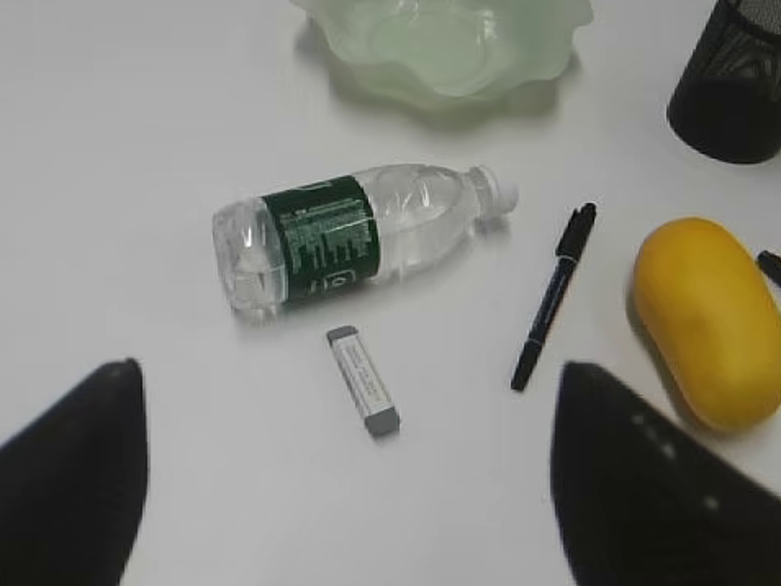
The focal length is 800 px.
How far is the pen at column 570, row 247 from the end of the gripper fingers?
378 millimetres, roughly.
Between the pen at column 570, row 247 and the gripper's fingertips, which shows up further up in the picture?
In the picture, the pen at column 570, row 247 appears further up.
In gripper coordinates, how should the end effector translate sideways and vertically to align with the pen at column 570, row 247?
The gripper should go 137 millimetres right and 122 millimetres down.
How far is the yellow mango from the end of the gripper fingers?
335 millimetres, roughly.
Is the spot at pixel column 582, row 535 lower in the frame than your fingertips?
Yes.
